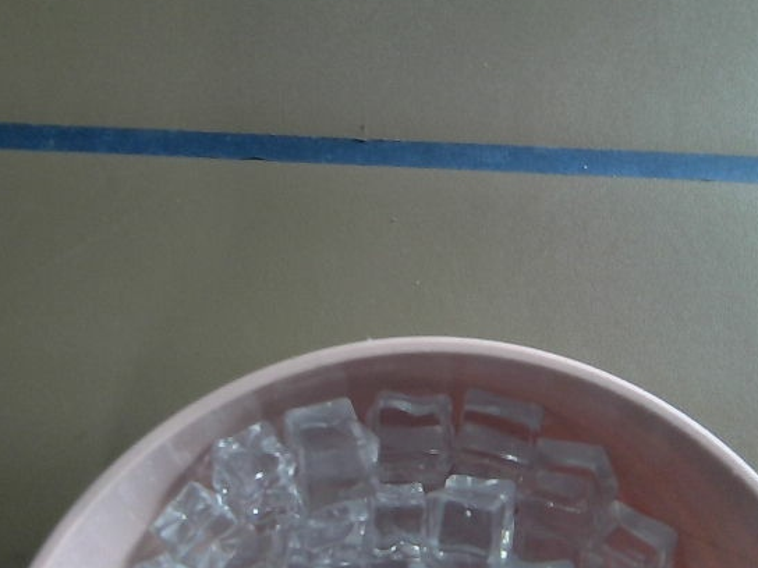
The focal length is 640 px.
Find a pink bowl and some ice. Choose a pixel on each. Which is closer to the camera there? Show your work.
Pink bowl: pixel (746, 545), depth ~ 15.9 cm
Ice: pixel (411, 426), depth ~ 19.3 cm
Depths: 15.9 < 19.3
Answer: pink bowl
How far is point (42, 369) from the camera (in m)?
0.24
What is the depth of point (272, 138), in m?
0.24
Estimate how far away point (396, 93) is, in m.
0.25
